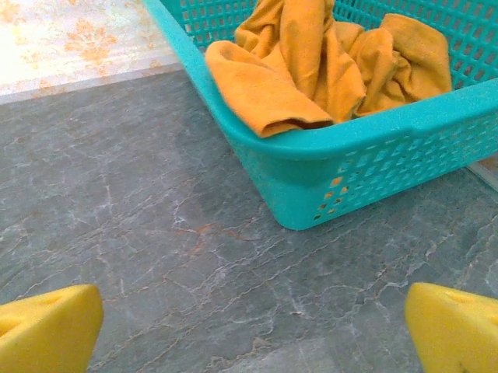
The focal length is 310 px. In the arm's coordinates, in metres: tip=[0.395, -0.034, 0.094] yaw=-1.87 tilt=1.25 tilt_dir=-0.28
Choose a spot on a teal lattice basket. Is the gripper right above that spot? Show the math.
Teal lattice basket: at (350, 166)
Spot straight below the gripper: (264, 370)
Offset right in the picture ≈ 0.046 m
Offset up in the picture ≈ 0.067 m
Picture right, in the arm's axes = (cos(yaw), sin(yaw)) = (cos(-1.87), sin(-1.87)) = (-0.295, -0.956)
Picture up, in the arm's axes = (-sin(yaw), cos(yaw)) = (0.956, -0.295)
Move = offset right × picture right + offset up × picture up = 0.046 × (-0.295, -0.956) + 0.067 × (0.956, -0.295) = (0.050, -0.064) m
Target = tip + move = (0.395, -0.034) + (0.050, -0.064) = (0.445, -0.098) m
Distance to move = √(0.050² + (-0.064)²) = 0.081 m
Lined up (within 0.02 m)? 0.081 ≥ 0.02, so no
